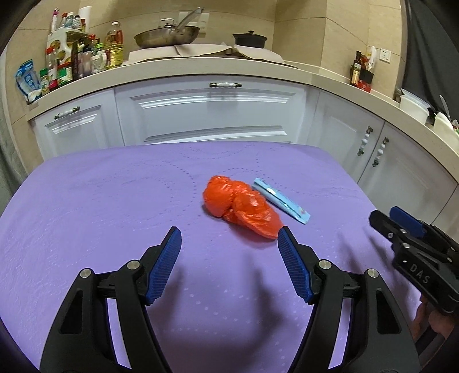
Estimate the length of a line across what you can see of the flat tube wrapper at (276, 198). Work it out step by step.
True span ≈ 8.7 cm
Edges: (253, 182), (308, 220)
Span in the image = √((308 − 253)² + (220 − 182)²) = 67 px
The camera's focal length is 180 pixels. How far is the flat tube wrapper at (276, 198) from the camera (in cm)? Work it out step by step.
Distance from the camera = focal length × true span / span in the image = 180 × 8.7 / 67 = 23.4 cm
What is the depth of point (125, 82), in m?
0.424
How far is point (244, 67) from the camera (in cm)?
52.8
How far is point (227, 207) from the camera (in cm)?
18.9
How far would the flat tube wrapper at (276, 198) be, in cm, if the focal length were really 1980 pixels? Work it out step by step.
Distance from the camera = focal length × true span / span in the image = 1980 × 8.7 / 67 = 257.1 cm
